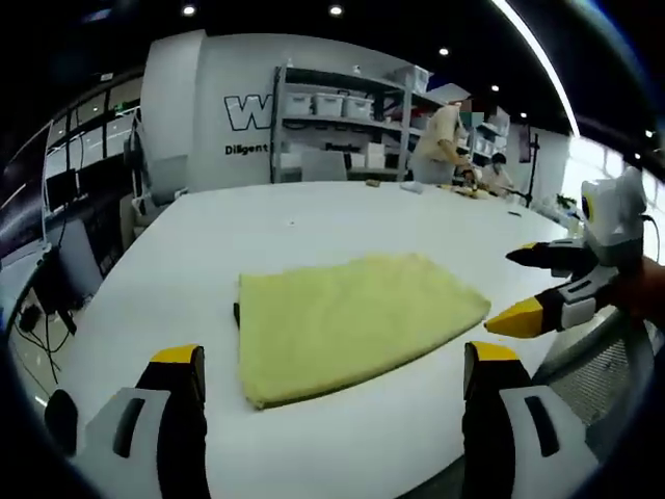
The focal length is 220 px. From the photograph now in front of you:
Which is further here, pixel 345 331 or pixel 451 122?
pixel 451 122

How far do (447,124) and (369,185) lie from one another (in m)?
0.945

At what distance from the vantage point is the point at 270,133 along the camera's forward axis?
232.7cm

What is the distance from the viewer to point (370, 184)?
3.737ft

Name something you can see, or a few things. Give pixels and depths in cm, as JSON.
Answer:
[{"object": "folded yellow garment", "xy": [348, 319], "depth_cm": 27.8}, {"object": "person", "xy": [436, 140], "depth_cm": 140.6}, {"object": "white table", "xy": [229, 234], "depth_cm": 50.0}, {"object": "template", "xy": [236, 311], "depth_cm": 26.9}]

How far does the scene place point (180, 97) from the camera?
4.754 ft

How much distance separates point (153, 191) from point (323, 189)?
1953mm

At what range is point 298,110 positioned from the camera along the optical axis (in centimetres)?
185.8

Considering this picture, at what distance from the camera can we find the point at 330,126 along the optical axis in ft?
8.412

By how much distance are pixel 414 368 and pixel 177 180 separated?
7.855 ft

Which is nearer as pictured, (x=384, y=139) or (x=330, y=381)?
(x=330, y=381)

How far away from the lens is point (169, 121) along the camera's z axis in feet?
4.953

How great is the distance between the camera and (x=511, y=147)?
3.799 metres

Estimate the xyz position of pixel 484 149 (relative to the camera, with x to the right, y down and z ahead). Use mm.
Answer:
(2691, -1826, 3056)

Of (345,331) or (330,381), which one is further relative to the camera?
(345,331)

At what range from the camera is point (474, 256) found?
0.468m

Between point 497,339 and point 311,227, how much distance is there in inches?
18.83

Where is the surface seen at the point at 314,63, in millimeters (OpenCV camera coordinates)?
(-296, -2386, 2084)
